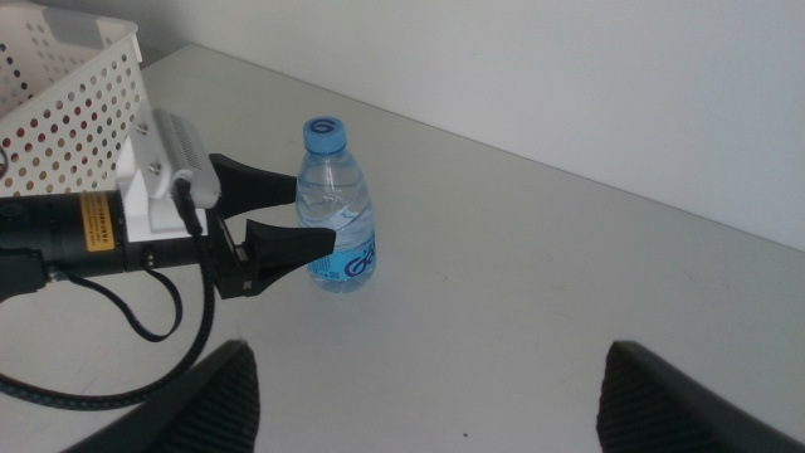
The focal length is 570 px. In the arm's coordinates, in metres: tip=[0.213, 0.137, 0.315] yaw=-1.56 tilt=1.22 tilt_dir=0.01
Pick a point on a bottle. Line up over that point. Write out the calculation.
Bottle: pixel (337, 208)
Spot straight below the gripper: below the picture
Offset right in the picture ≈ -0.060 m
Offset up in the picture ≈ 0.288 m
Picture right, in the arm's axes = (cos(yaw), sin(yaw)) = (cos(-1.56), sin(-1.56)) = (0.011, -1.000)
Picture up, in the arm's axes = (-sin(yaw), cos(yaw)) = (1.000, 0.011)
Move = offset right × picture right + offset up × picture up = -0.060 × (0.011, -1.000) + 0.288 × (1.000, 0.011) = (0.287, 0.063) m
New position = tip + move = (0.213, 0.137) + (0.287, 0.063) = (0.500, 0.200) m
Distance to move = √(0.287² + 0.063²) = 0.294 m
Lined up already (within 0.02 m)? 0.294 ≥ 0.02, so no
